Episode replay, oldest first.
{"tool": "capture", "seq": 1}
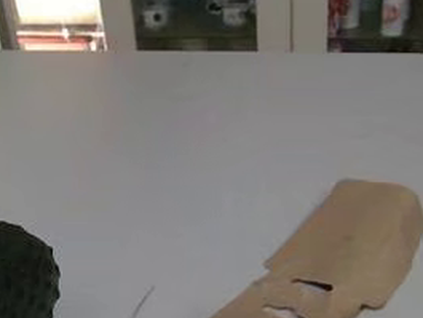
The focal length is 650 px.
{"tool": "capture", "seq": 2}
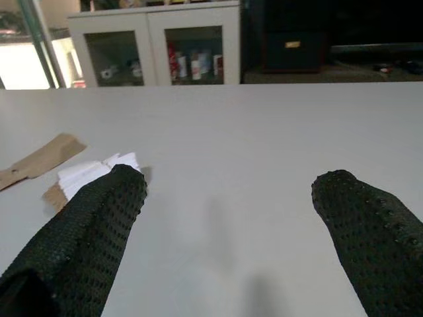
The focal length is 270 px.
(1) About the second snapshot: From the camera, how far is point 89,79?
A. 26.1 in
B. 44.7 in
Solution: B.
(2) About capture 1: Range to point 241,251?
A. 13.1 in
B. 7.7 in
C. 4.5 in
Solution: A.
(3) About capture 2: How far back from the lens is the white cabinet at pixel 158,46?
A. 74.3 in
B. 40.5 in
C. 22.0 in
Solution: B.
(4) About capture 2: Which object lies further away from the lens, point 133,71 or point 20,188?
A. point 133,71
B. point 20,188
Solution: A.
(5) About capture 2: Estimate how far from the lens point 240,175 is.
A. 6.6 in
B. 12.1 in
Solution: B.
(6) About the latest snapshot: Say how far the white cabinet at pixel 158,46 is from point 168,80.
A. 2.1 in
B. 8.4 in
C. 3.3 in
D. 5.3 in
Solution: D.
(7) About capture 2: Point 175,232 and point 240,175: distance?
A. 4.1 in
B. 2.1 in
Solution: A.
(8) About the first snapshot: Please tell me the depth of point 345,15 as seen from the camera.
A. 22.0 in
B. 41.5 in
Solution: B.
